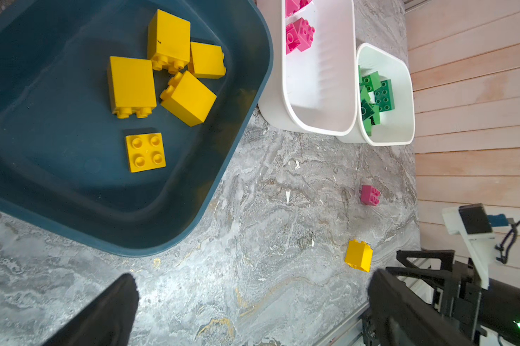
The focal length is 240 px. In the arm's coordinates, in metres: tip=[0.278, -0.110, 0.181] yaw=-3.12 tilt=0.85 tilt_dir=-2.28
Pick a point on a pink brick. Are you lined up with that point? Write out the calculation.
Pink brick: at (370, 194)
Spot straight below the gripper: (160, 236)
Error right in the image ≈ 0.422 m
Error up in the image ≈ 0.017 m
Image right, in the arm's axes = (cos(yaw), sin(yaw)) = (cos(-3.12), sin(-3.12)) = (-1.000, -0.022)
Image up, in the arm's axes = (-sin(yaw), cos(yaw)) = (0.022, -1.000)
Move = error right × image right + error up × image up = 0.422 × (-1.000, -0.022) + 0.017 × (0.022, -1.000) = (-0.422, -0.026) m
Target = tip + move = (0.278, -0.110) + (-0.422, -0.026) = (-0.144, -0.136) m
Distance to move = √((-0.422)² + (-0.026)²) = 0.423 m
Lined up (within 0.02 m)? 0.423 ≥ 0.02, so no
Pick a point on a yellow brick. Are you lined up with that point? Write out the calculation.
Yellow brick: at (129, 71)
Spot straight below the gripper: (160, 236)
Error right in the image ≈ -0.025 m
Error up in the image ≈ 0.126 m
Image right, in the arm's axes = (cos(yaw), sin(yaw)) = (cos(-3.12), sin(-3.12)) = (-1.000, -0.022)
Image up, in the arm's axes = (-sin(yaw), cos(yaw)) = (0.022, -1.000)
Move = error right × image right + error up × image up = -0.025 × (-1.000, -0.022) + 0.126 × (0.022, -1.000) = (0.028, -0.125) m
Target = tip + move = (0.278, -0.110) + (0.028, -0.125) = (0.306, -0.235) m
Distance to move = √(0.028² + (-0.125)²) = 0.128 m
Lined up (within 0.02 m)? 0.128 ≥ 0.02, so no
